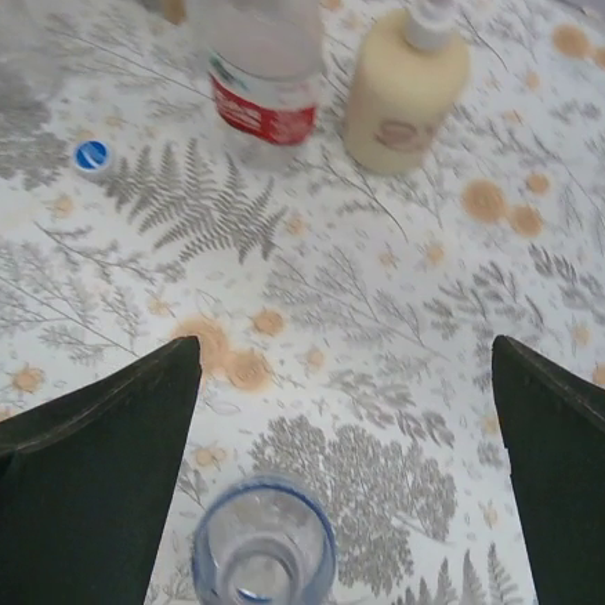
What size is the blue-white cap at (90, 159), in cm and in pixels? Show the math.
Real span ~ 2.9 cm
Edge pixels: (72, 159), (112, 159)
Apparent span = 112 - 72 = 40 px
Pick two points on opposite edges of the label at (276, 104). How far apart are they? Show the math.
Real span ~ 7.3 cm
Edge pixels: (213, 92), (315, 112)
Apparent span = sqrt((315 - 213)**2 + (112 - 92)**2) = 104 px
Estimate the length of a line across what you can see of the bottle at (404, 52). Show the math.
Real span ~ 7.2 cm
Edge pixels: (367, 36), (466, 81)
Apparent span = sqrt((466 - 367)**2 + (81 - 36)**2) = 109 px
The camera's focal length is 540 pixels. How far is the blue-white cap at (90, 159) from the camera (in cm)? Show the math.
Distance = focal length * real span / apparent span = 540 * 2.9 / 40 = 39.1 cm
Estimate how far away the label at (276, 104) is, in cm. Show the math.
Distance = focal length * real span / apparent span = 540 * 7.3 / 104 = 37.9 cm
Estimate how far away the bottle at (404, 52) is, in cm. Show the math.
Distance = focal length * real span / apparent span = 540 * 7.2 / 109 = 35.7 cm
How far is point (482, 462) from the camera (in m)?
0.409
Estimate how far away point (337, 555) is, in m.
0.377
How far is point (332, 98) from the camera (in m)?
0.474
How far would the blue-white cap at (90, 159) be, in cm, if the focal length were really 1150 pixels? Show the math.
Distance = focal length * real span / apparent span = 1150 * 2.9 / 40 = 83.4 cm
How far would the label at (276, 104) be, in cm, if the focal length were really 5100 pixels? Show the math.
Distance = focal length * real span / apparent span = 5100 * 7.3 / 104 = 358.0 cm
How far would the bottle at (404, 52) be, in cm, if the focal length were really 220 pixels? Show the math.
Distance = focal length * real span / apparent span = 220 * 7.2 / 109 = 14.5 cm
